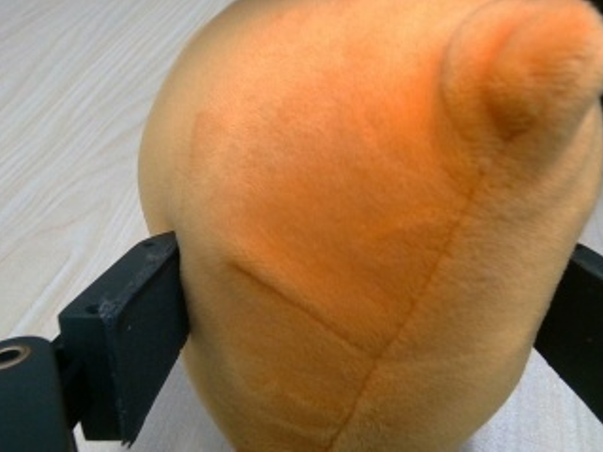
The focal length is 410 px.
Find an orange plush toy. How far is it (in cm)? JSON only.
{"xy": [369, 216], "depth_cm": 5.9}
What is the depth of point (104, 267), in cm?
17.0
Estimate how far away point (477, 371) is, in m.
0.065
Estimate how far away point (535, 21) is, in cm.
4.8
